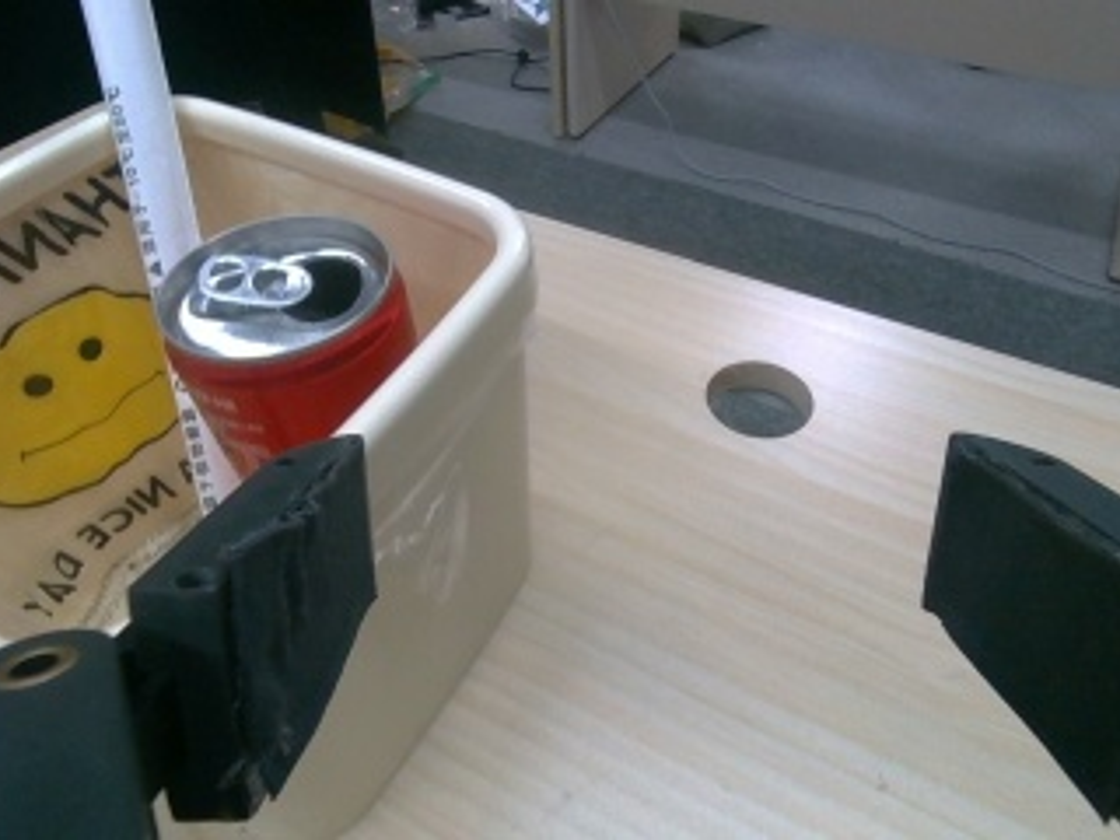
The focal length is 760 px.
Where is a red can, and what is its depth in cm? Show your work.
Location: (285, 306)
Endpoints: (188, 383), (393, 269)
Size in the image = sqrt((393 - 188)^2 + (383 - 269)^2) = 235 px
Physical size: about 5.1 cm
Distance from the camera = focal length * physical size / size in the image = 760 * 5.1 / 235 = 16.5 cm
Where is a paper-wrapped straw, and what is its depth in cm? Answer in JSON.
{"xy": [166, 232], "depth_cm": 21.6}
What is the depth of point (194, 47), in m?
1.392
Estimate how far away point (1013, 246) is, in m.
1.491
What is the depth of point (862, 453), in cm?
33.5
